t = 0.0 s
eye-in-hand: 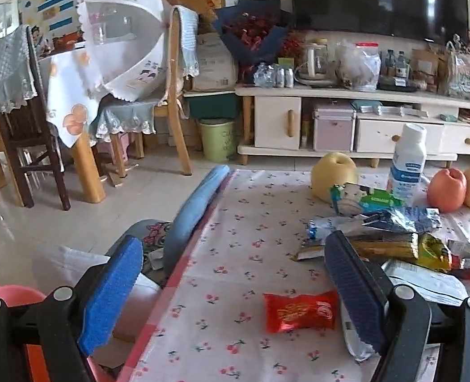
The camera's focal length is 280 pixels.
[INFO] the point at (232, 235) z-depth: 15.0 in
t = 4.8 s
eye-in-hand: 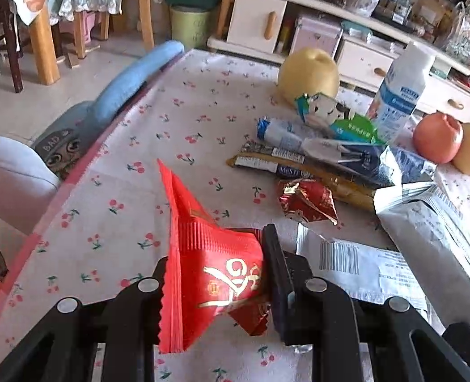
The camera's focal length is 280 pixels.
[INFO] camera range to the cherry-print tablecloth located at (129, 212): 8.1 in
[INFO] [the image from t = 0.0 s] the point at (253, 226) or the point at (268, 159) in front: the point at (253, 226)
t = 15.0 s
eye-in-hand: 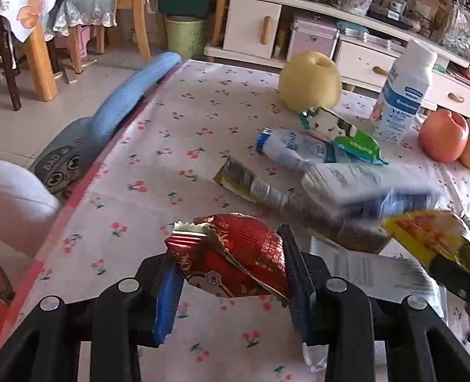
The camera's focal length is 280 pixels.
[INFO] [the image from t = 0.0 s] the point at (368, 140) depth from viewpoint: 52.4 in
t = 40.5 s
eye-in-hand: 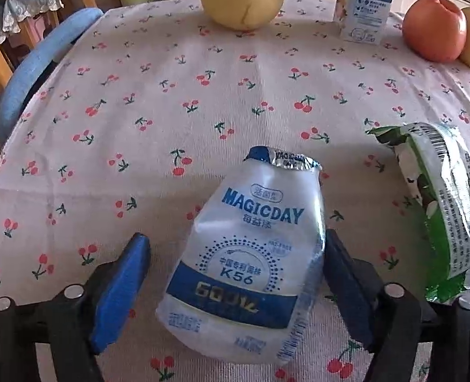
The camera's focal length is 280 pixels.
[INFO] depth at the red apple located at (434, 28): 7.0 in
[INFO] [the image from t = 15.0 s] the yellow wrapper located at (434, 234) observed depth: 6.3 in
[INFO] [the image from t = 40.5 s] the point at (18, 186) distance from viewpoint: 5.7 in
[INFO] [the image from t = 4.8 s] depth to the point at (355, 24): 42.6 in
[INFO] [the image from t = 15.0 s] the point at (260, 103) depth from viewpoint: 13.2 in
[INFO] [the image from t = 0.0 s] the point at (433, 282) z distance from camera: 8.7 in
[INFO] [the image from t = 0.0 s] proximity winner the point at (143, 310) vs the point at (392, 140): the point at (143, 310)
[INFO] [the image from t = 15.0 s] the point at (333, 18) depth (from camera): 44.2 in
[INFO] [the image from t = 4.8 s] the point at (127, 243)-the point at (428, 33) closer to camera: the point at (127, 243)
